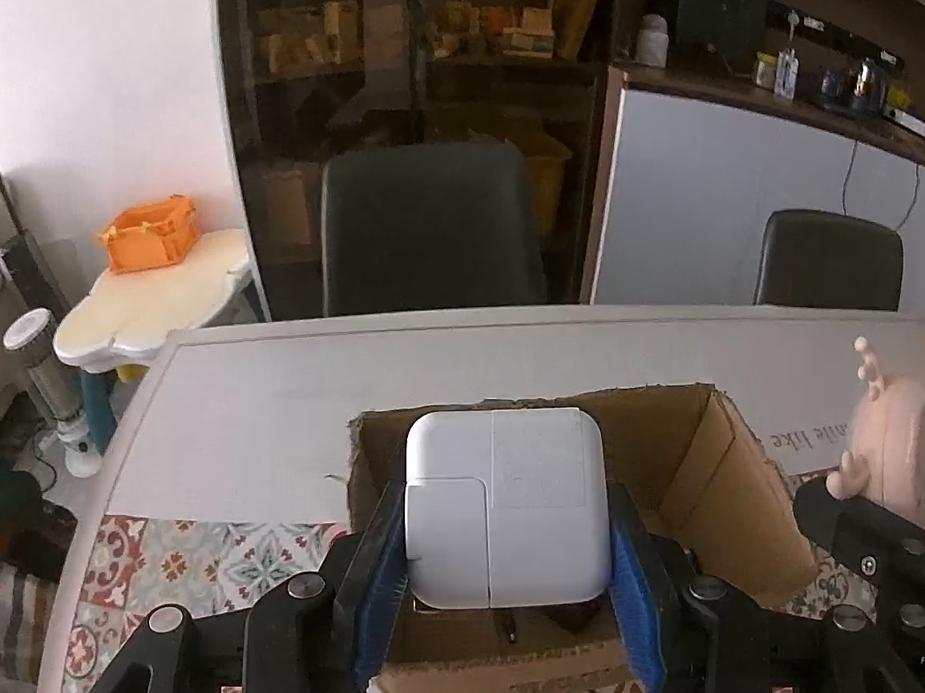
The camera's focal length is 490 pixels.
The estimated width of the white square power adapter near <507, 506> is 1.7 inches.
The distance of the white square power adapter near <507, 506> from the open cardboard box near <720, 490> is about 10.2 inches.
In this photo, of the open cardboard box near <720, 490> and the white square power adapter near <507, 506>, the more distant one is the open cardboard box.
